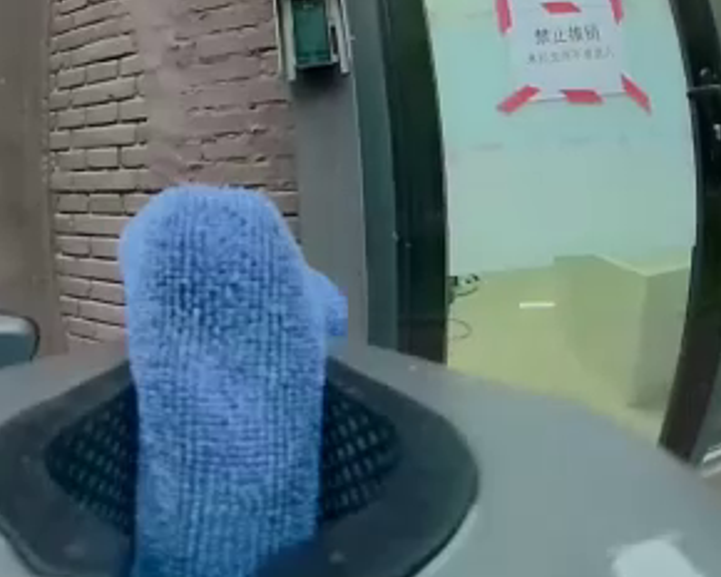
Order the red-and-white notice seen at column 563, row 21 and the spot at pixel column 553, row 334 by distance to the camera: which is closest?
The red-and-white notice seen at column 563, row 21 is closer to the camera.
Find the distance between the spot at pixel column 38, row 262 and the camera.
It's about 88.2 cm away.
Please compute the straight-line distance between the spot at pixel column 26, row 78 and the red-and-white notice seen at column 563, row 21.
Close to 148.3 cm.
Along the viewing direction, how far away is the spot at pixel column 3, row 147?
68.4 cm.
